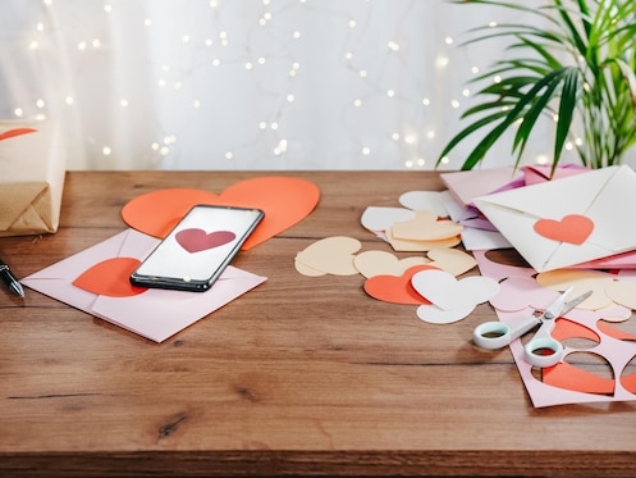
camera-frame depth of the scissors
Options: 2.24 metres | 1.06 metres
1.06 metres
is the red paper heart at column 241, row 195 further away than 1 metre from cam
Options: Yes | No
Yes
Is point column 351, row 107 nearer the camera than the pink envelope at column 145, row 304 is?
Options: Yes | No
No
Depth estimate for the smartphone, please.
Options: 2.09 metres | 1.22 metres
1.22 metres
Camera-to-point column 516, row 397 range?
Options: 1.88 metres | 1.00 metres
1.00 metres
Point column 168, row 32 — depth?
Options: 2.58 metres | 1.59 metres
1.59 metres
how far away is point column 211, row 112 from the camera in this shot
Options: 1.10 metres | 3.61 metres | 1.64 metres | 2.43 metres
1.64 metres
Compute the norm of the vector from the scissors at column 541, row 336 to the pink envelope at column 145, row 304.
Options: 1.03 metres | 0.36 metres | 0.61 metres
0.36 metres
